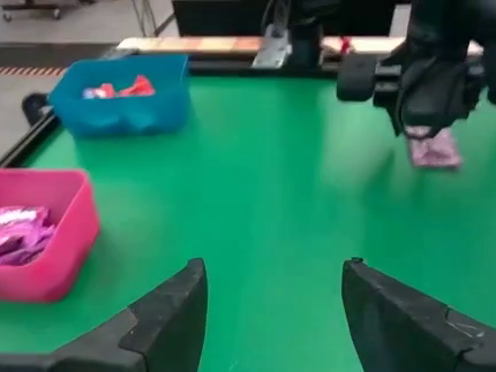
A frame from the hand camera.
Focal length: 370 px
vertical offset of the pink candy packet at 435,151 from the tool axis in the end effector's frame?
Down 3.1 cm
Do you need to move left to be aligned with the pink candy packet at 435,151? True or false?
False
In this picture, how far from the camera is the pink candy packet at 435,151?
45.5 cm
